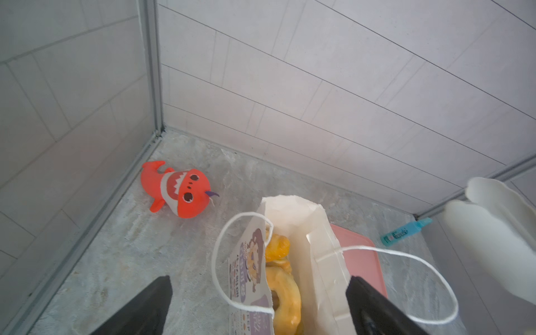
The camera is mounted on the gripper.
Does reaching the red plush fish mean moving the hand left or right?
left

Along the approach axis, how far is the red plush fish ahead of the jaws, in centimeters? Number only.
32.7

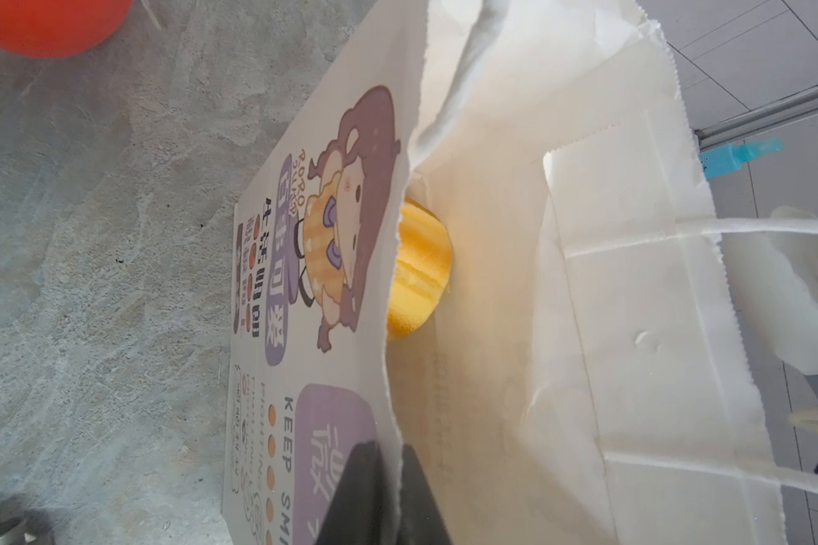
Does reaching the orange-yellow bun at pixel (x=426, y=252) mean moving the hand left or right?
right

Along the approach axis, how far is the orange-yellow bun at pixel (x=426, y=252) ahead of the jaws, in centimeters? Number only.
16.6

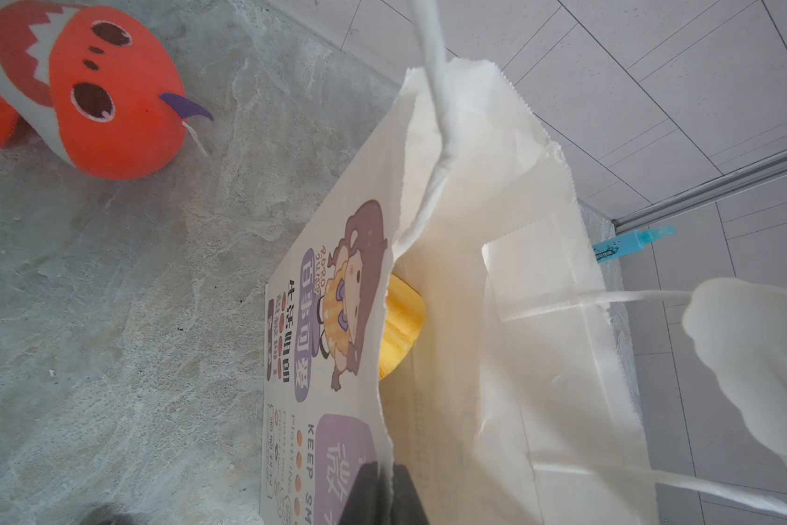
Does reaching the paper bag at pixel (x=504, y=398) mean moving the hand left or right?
right

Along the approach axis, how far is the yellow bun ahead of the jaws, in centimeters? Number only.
17.7

